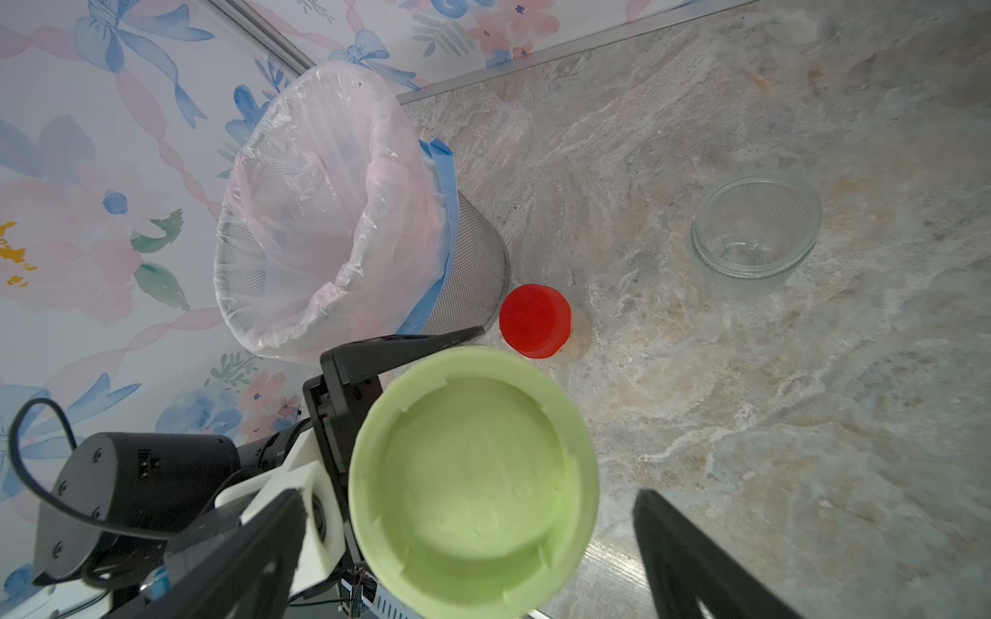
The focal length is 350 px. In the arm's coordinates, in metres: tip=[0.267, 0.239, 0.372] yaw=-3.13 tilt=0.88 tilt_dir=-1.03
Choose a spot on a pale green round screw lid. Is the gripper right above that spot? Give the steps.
Pale green round screw lid: pixel (475, 482)
Where the gripper would land: (502, 495)
Offset right in the image ≈ -0.008 m
Offset up in the image ≈ 0.004 m
Image right, in the arm's axes = (cos(yaw), sin(yaw)) = (cos(-3.13), sin(-3.13)) = (-1.000, -0.012)
Image up, in the arm's axes = (-sin(yaw), cos(yaw)) = (0.012, -1.000)
Move = offset right × image right + offset up × image up = -0.008 × (-1.000, -0.012) + 0.004 × (0.012, -1.000) = (0.008, -0.004) m
Target = tip + move = (0.267, 0.239) + (0.008, -0.004) = (0.275, 0.235) m
Length of the move = √(0.008² + (-0.004)²) = 0.009 m
Lined up (within 0.02 m)? 0.009 < 0.02, so yes
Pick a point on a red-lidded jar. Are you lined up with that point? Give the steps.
Red-lidded jar: pixel (534, 320)
Where the gripper would land: (502, 495)
Offset right in the image ≈ -0.070 m, after correcting for the viewing angle (in raw pixels, the point is right of the landing spot)
Offset up in the image ≈ 0.106 m
Image right, in the arm's axes = (cos(yaw), sin(yaw)) = (cos(-3.13), sin(-3.13)) = (-1.000, -0.012)
Image up, in the arm's axes = (-sin(yaw), cos(yaw)) = (0.012, -1.000)
Move = offset right × image right + offset up × image up = -0.070 × (-1.000, -0.012) + 0.106 × (0.012, -1.000) = (0.071, -0.105) m
Target = tip + move = (0.267, 0.239) + (0.071, -0.105) = (0.338, 0.134) m
Length of the move = √(0.071² + (-0.105)²) = 0.127 m
Lined up (within 0.02 m)? 0.127 ≥ 0.02, so no
